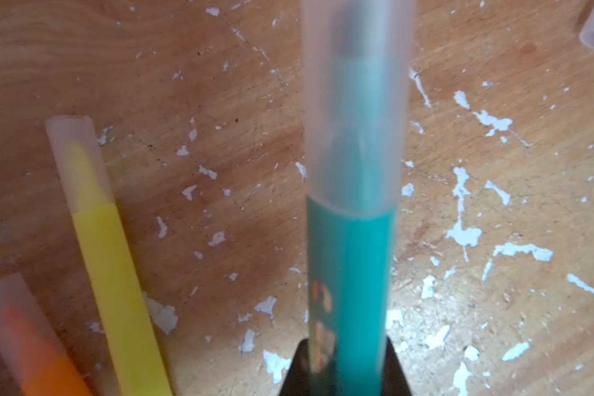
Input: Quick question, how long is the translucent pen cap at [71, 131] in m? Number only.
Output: 0.035
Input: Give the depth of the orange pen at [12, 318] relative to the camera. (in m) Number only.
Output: 0.122
